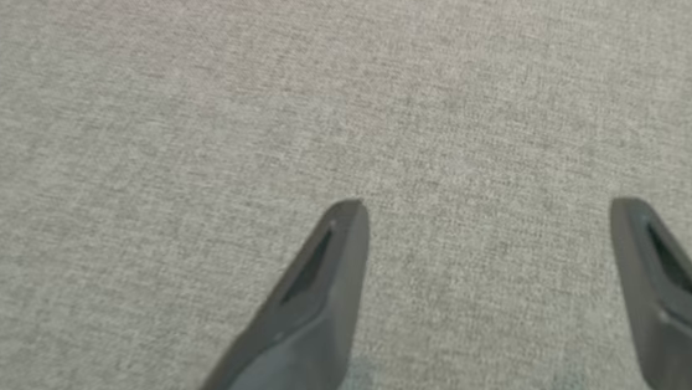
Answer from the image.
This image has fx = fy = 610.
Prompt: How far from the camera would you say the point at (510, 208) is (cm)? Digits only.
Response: 15.4

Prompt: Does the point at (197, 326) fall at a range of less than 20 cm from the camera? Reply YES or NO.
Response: YES

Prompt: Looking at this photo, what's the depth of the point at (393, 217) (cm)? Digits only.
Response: 15.5

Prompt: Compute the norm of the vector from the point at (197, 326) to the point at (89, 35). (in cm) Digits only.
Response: 10.2

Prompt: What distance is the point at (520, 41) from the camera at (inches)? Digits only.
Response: 7.5

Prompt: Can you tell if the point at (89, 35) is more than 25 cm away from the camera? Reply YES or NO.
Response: NO

